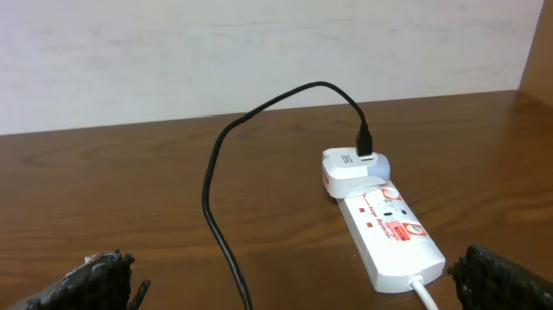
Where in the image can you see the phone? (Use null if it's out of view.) null
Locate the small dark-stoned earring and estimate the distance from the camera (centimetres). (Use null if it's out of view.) null
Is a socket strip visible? yes
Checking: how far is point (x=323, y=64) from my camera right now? Looking through the camera, point (x=323, y=64) is about 59.9 cm away.
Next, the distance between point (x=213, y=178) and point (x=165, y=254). The vector from point (x=213, y=178) to point (x=165, y=254) has a length of 13.4 cm.
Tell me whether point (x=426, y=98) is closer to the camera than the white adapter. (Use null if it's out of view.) no
